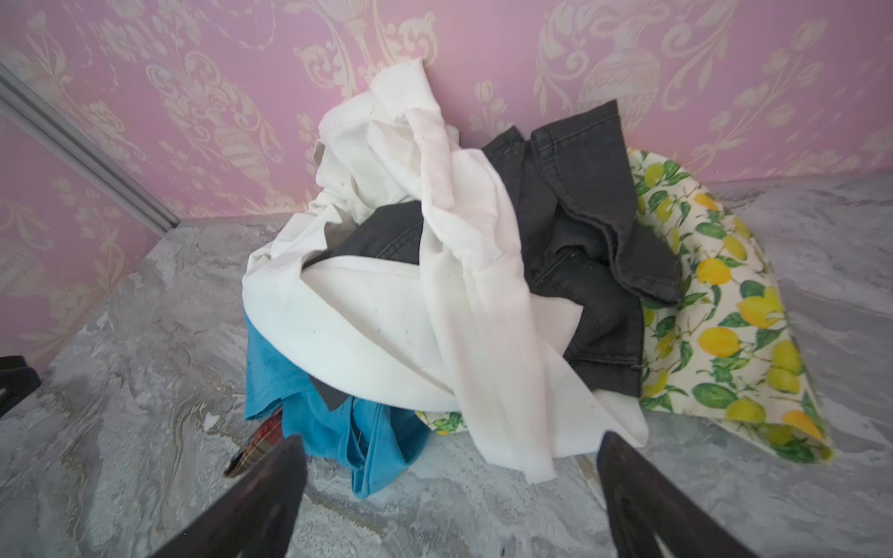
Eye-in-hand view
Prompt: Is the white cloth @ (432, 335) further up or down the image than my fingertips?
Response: In the image, the white cloth @ (432, 335) appears further up.

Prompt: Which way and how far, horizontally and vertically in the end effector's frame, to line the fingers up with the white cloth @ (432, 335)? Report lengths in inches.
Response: Aligning the claw with the white cloth @ (432, 335) in the end effector's frame takes 0.4 inches to the left and 2.3 inches down.

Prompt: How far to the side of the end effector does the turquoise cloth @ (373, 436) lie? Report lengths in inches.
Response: Laterally, the turquoise cloth @ (373, 436) lies away from the gripper tips by 2.1 inches to the left.

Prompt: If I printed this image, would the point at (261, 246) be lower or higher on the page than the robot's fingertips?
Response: The point at (261, 246) is higher in the image.

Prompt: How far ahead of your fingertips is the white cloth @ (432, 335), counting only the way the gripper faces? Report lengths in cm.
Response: The fingertips would draw level with the white cloth @ (432, 335) after a forward move of 12.8 centimeters.

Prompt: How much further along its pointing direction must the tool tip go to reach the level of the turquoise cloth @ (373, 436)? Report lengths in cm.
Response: Looking down the gripper's axis, the fingertips are behind the turquoise cloth @ (373, 436) by 9.5 centimeters.

